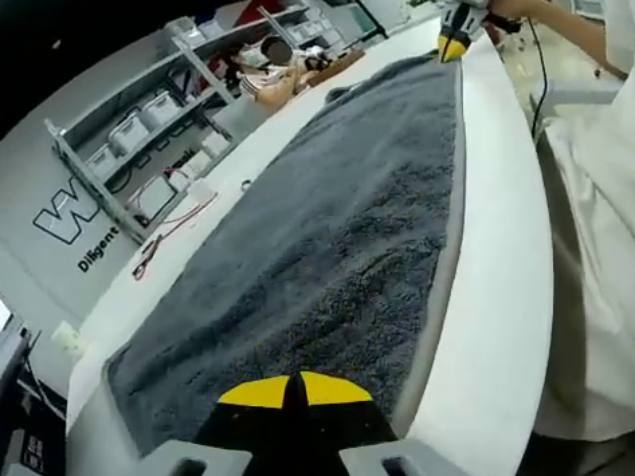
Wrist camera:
1. What's the camera's distance to the long grey towel at [340, 238]? [centimeters] Number only.
18.5
2. Can you see whether the point at [254, 219] or the white table at [502, 291] is farther from the camera?
point at [254, 219]
3. quick q: the point at [247, 160] farther from cam than the point at [142, 152]?
no
4. Can you tell how far the point at [126, 87] is from the camera? [centimeters] Number only.
180.1
5. Please report the distance between the lens and the point at [132, 248]. [centimeters] Number only.
228.0
6. I'd like the distance from the camera to the point at [383, 90]. [centimeters] Number only.
43.3
